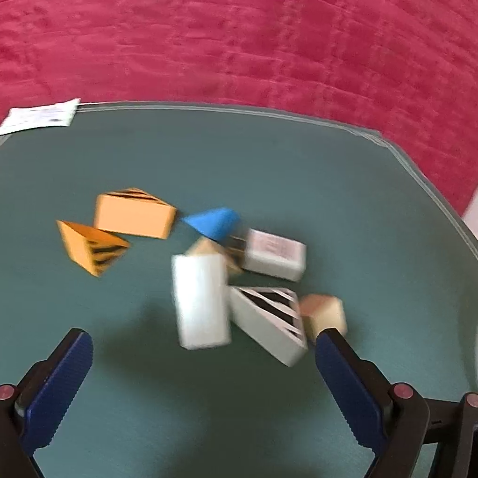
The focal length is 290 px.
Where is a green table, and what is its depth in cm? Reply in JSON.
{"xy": [157, 411], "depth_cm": 14.5}
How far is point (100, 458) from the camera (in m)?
0.120
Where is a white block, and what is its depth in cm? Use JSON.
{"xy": [202, 299], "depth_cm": 17.7}
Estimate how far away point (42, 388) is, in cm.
6.8
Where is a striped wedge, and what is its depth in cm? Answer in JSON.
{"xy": [269, 318], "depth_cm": 16.4}
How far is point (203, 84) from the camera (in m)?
0.482
